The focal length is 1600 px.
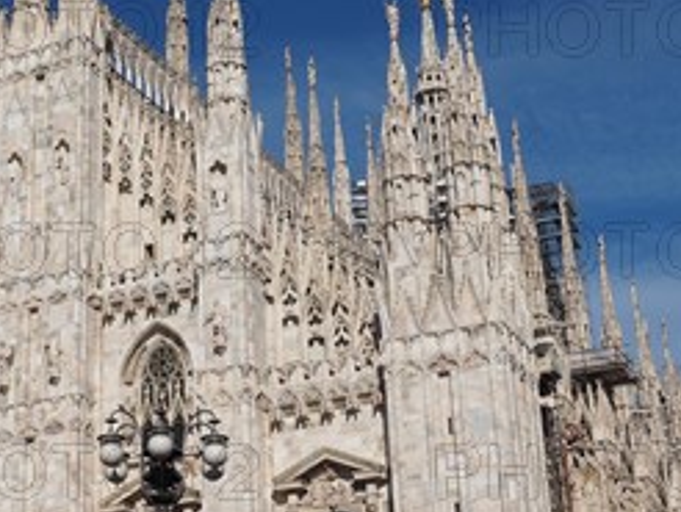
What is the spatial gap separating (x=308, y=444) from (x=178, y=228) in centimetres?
792

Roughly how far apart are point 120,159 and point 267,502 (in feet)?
35.0

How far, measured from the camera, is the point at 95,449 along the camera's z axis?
123 feet

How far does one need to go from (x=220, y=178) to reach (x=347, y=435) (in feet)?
22.5

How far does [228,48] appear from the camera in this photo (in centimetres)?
3933

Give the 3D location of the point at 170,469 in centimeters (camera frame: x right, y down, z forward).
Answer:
(-211, 265, 1996)

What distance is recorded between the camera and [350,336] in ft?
122

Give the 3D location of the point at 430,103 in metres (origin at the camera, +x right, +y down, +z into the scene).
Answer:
(2.34, -4.00, 42.42)

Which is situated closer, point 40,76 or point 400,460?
point 400,460

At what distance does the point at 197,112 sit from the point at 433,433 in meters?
17.0

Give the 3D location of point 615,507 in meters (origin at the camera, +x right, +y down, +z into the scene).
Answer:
(7.07, 6.51, 43.16)

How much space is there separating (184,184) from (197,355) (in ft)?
26.5

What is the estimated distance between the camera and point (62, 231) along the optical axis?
129 ft

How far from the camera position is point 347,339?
37291 millimetres

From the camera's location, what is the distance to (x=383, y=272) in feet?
118

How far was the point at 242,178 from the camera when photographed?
124 feet

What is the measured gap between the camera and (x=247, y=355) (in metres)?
36.2

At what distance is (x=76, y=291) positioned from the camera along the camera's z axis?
3836 centimetres

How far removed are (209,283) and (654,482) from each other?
55.5 ft
